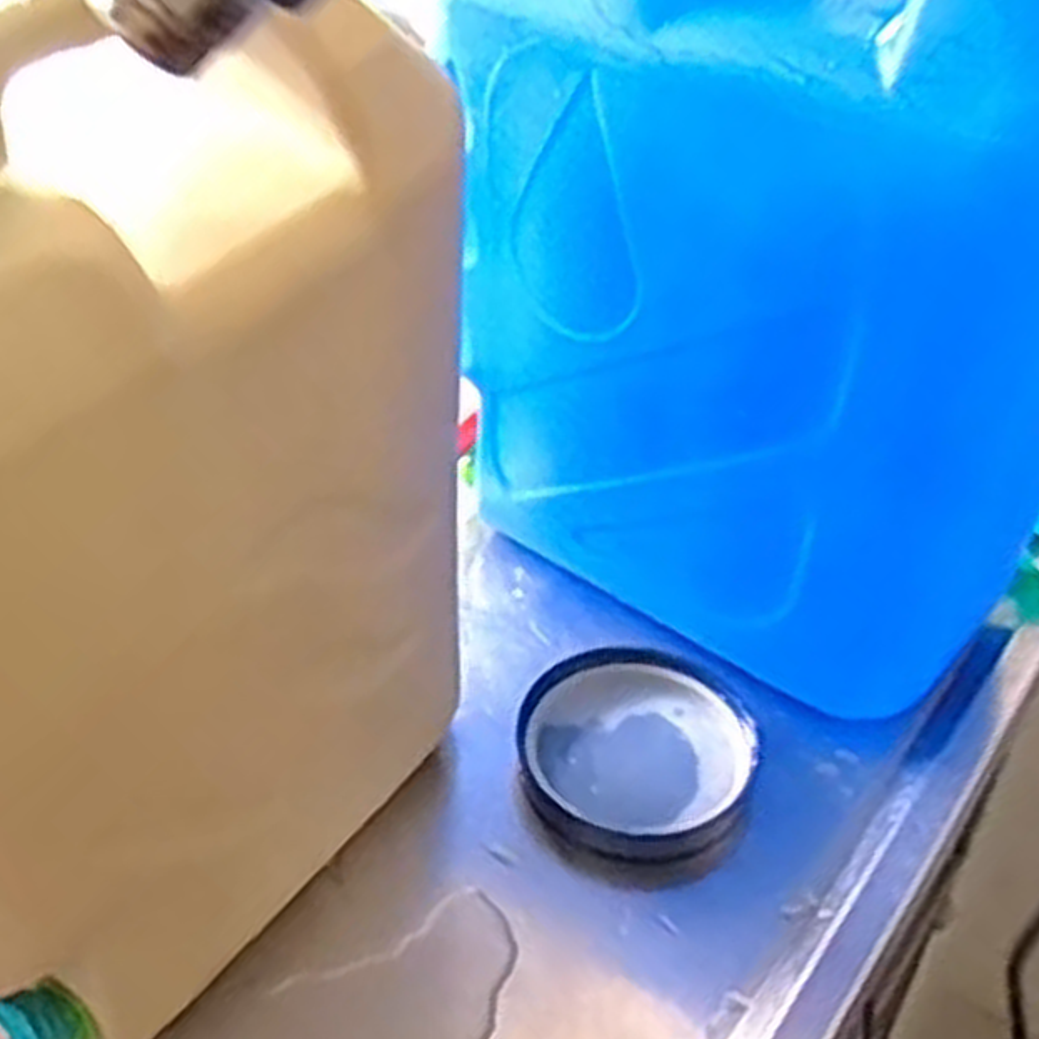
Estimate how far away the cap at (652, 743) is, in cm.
70.7
